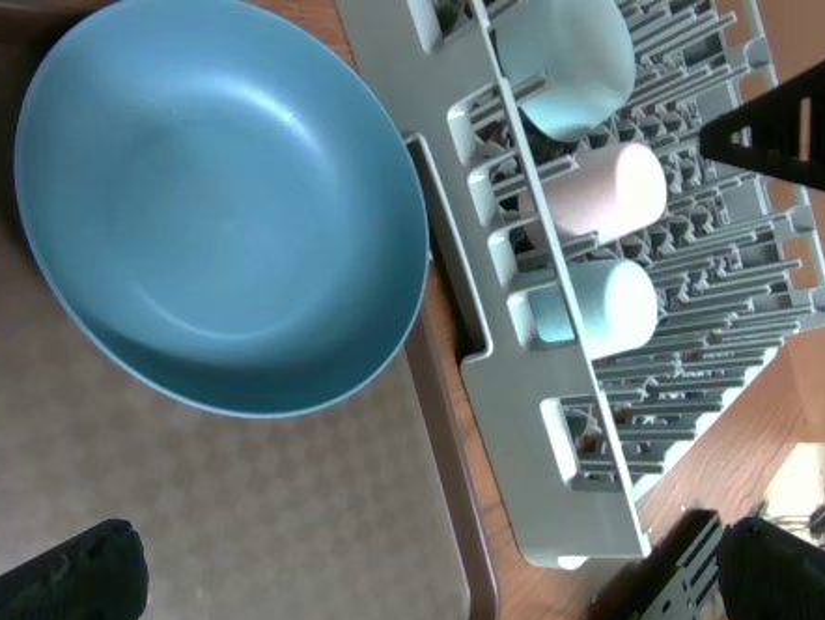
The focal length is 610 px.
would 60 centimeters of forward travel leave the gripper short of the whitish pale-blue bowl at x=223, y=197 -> no
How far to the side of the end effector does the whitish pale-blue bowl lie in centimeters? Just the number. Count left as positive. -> 10.9
